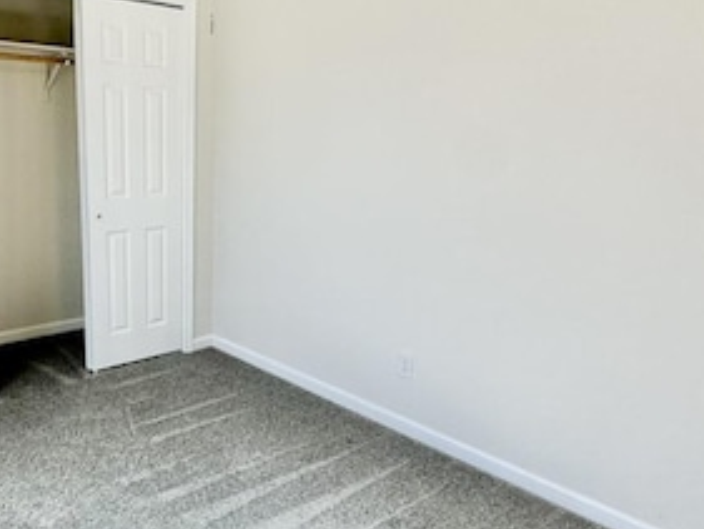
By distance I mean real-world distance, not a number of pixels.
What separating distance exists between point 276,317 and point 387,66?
151 centimetres

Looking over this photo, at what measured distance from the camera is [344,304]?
3390 millimetres

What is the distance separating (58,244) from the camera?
161 inches

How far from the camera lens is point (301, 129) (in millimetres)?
3434

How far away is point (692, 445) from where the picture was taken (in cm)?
242

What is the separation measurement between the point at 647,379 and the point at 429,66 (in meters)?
1.51

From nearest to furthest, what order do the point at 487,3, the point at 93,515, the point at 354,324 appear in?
the point at 93,515 → the point at 487,3 → the point at 354,324

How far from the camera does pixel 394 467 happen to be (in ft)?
9.47

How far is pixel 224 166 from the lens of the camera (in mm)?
3872

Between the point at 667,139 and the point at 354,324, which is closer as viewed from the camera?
the point at 667,139

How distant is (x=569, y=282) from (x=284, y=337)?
1672mm

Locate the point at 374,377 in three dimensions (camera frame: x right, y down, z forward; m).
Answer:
(0.08, 0.58, 3.30)

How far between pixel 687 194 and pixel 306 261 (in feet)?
5.93

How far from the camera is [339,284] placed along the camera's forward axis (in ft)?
11.2

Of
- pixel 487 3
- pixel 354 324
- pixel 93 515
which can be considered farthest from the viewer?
pixel 354 324

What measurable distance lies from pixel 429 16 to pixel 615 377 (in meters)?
1.64

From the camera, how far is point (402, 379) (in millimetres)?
3189

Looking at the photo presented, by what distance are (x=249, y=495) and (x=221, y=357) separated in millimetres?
1542

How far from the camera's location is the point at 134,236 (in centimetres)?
366

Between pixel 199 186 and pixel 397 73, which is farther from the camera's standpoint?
pixel 199 186

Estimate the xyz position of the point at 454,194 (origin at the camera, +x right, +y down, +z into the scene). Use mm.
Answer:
(409, -291, 2901)

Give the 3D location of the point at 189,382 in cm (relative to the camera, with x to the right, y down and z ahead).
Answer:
(-95, 68, 357)
